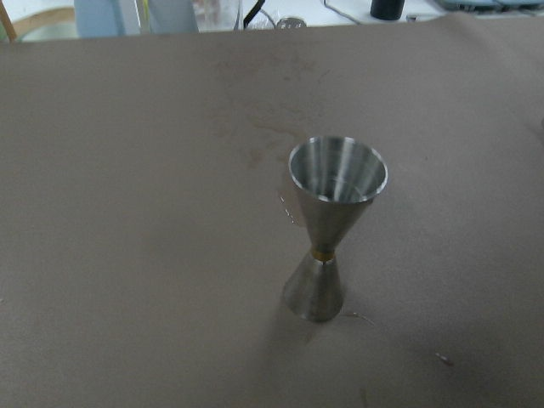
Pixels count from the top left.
How far does the camera sit from pixel (x=178, y=70)? (Unit: meters) Number only.
Answer: 0.483
Pixel (x=420, y=257) to pixel (x=79, y=244), how far? (Unit: meters) Number only.
Answer: 0.257
How far are pixel (x=286, y=134) and pixel (x=283, y=206) from each other? (Unit: meters) Number only.
Answer: 0.099
Give the 3D distance separating pixel (x=178, y=70) and pixel (x=33, y=148). (Unit: meters) Number only.
Answer: 0.193
Distance of pixel (x=79, y=244) from the lens? (Unit: meters) Number only.
Answer: 0.297
